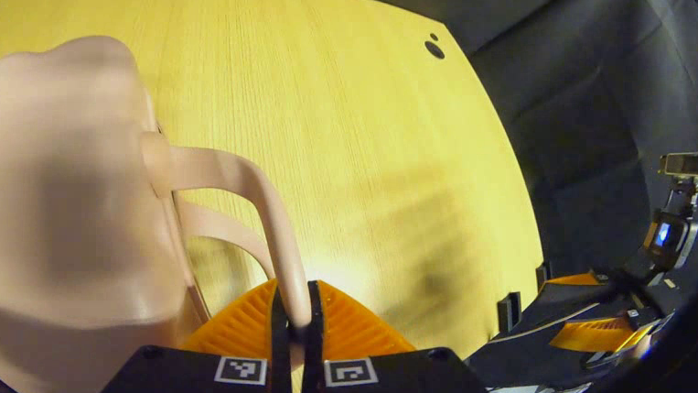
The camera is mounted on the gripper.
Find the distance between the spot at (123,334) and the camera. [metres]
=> It's about 0.09 metres away.
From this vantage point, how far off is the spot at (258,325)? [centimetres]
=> About 10 centimetres from the camera.
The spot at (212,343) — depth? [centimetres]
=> About 8 centimetres from the camera.
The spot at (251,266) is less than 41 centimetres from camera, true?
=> yep
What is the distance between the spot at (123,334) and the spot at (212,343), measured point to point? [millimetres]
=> My estimate is 53 millimetres.
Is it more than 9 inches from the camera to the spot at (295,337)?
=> nope
